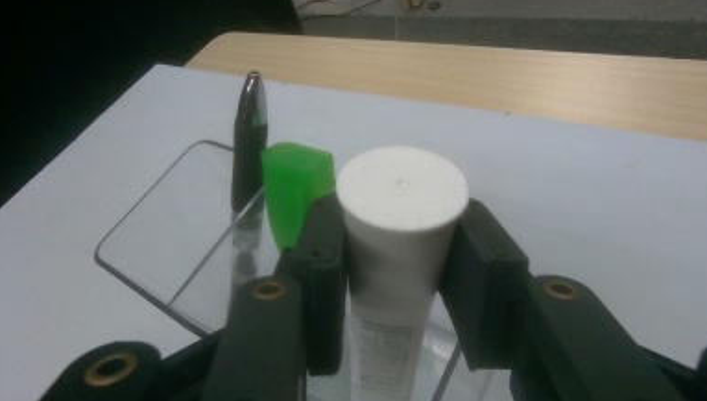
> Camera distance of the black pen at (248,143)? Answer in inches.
5 in
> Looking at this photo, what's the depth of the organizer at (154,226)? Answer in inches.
6 in
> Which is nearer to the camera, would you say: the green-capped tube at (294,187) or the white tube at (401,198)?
The white tube
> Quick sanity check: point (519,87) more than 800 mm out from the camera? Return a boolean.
False
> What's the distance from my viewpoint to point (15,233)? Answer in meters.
0.34 m
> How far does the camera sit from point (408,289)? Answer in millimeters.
88 mm
